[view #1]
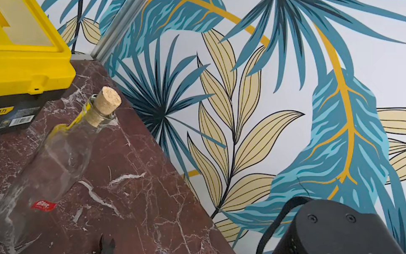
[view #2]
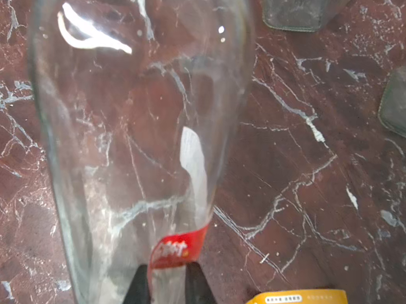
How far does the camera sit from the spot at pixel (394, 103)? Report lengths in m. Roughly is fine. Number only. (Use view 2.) 0.23
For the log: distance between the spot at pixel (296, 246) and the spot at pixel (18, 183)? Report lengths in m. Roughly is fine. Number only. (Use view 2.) 0.23
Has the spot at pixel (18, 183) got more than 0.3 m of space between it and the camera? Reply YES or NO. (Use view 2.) NO
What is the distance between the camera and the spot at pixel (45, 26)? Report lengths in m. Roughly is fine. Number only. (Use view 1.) 0.41
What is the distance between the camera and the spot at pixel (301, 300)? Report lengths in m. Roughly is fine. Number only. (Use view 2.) 0.22
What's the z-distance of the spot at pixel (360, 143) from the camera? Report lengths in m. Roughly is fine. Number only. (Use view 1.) 0.68
